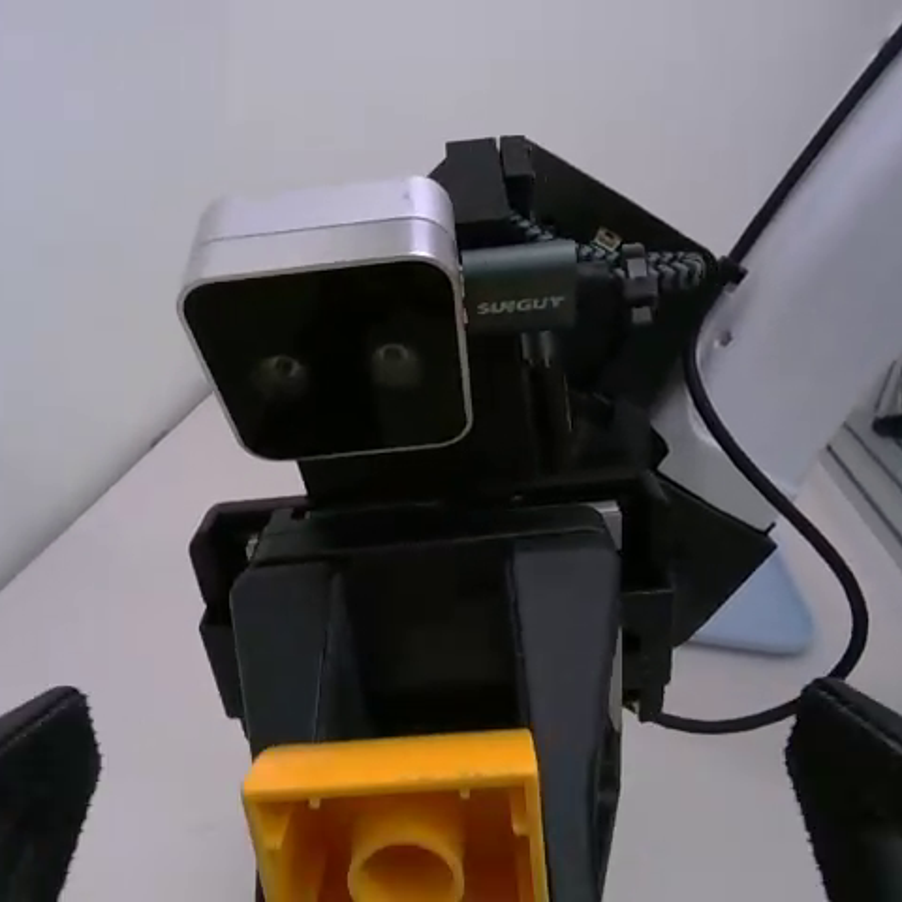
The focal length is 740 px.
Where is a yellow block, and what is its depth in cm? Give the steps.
Pixel: (414, 818)
Endpoints: (253, 834), (540, 814)
Size in the image = √((540 − 253)² + (834 − 814)²) = 288 px
True size ≈ 3.5 cm
Depth = focal length × true size / size in the image = 740 × 3.5 / 288 = 9.0 cm
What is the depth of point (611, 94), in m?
0.772
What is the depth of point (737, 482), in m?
0.229
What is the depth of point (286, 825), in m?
0.090
